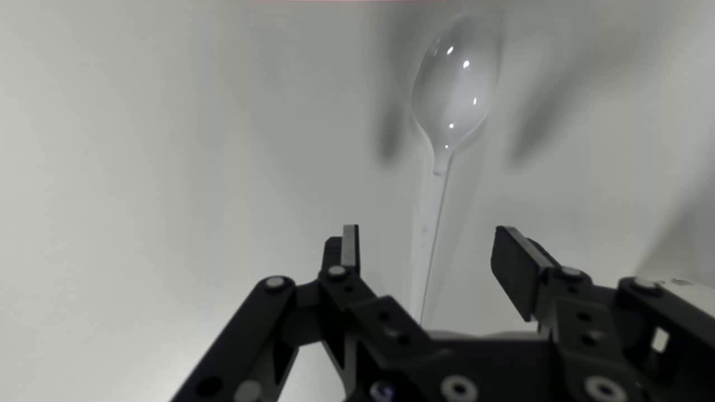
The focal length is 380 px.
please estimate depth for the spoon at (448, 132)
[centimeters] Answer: 18.9 cm
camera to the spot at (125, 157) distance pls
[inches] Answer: 7.6 in
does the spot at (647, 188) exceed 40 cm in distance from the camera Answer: no
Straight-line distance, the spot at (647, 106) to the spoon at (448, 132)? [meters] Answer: 0.096 m
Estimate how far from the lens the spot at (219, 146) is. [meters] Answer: 0.191 m
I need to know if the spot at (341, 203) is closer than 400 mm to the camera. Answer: yes
